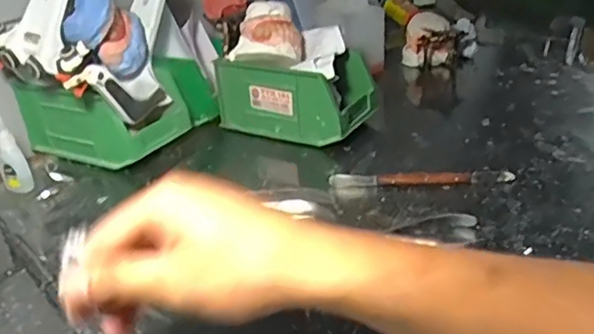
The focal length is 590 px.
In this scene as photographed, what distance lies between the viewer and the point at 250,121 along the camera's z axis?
70.8 centimetres

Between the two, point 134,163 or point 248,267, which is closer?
point 248,267

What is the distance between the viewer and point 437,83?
36.35 inches

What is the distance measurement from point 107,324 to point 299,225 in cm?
11.6

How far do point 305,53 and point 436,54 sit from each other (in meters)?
0.291

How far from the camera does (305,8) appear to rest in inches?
39.47

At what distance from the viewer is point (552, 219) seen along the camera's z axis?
50.5 centimetres

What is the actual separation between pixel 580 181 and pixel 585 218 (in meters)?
0.066

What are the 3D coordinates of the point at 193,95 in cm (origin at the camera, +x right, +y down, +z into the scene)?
(-12.6, -8.7, 72.1)

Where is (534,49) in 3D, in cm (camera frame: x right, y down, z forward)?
(55.8, -27.6, 139.1)

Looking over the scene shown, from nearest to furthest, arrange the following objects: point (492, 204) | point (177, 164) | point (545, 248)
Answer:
point (545, 248) < point (492, 204) < point (177, 164)

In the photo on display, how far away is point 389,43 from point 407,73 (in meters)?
0.257

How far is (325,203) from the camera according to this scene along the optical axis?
547 millimetres

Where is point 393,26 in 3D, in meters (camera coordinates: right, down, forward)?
(0.192, -0.280, 1.182)

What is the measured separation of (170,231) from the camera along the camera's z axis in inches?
11.45

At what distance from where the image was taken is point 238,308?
28.3cm

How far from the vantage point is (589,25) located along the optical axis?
1.314m

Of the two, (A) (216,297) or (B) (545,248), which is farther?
(B) (545,248)

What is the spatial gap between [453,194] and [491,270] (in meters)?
0.254

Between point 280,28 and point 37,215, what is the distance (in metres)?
0.332

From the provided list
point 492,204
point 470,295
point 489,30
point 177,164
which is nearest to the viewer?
point 470,295

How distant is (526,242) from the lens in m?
0.480

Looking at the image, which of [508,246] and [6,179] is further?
[6,179]
